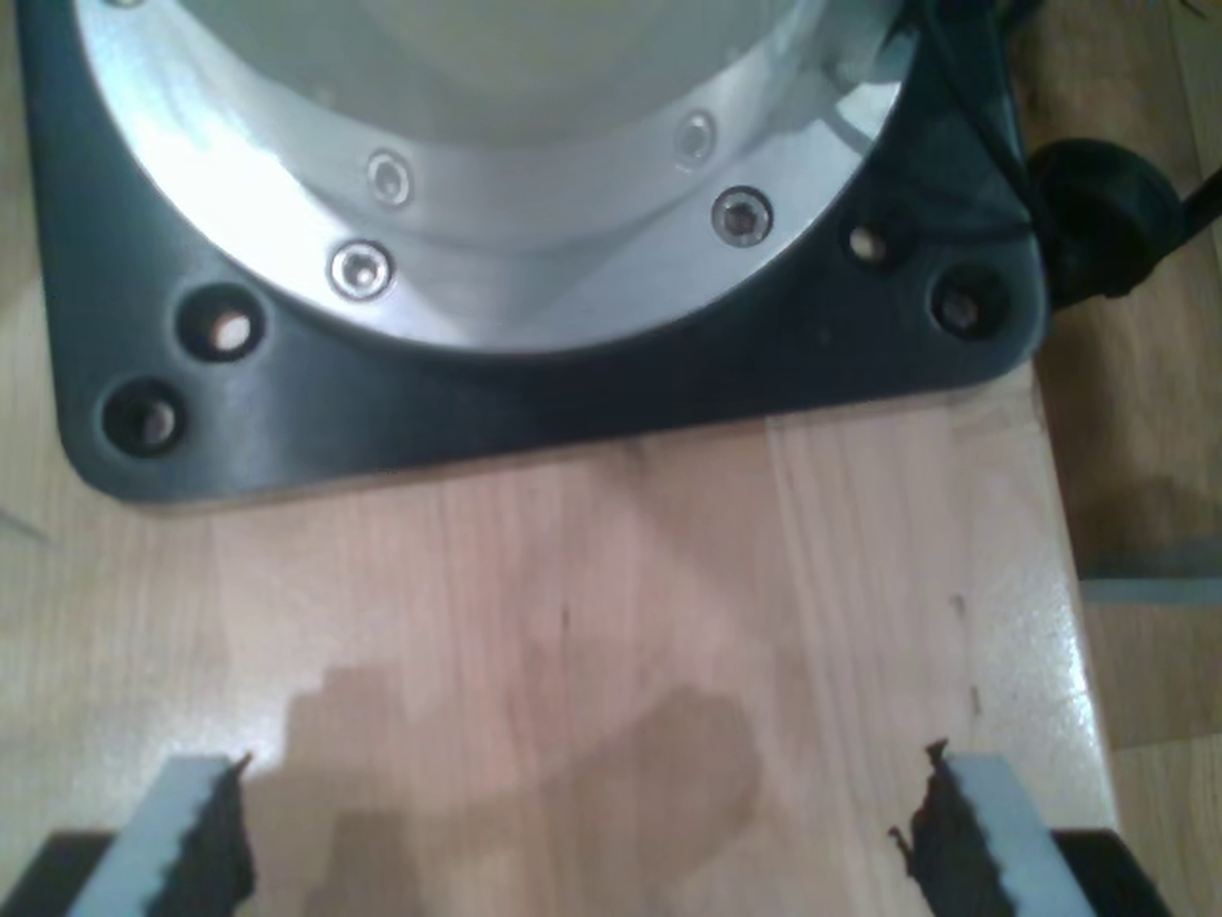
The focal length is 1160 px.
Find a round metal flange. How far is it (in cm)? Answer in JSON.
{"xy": [499, 243], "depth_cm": 12.7}
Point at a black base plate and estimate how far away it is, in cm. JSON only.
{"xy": [329, 402], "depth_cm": 17.1}
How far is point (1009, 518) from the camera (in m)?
0.18
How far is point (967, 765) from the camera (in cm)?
12.1
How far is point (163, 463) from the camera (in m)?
0.17
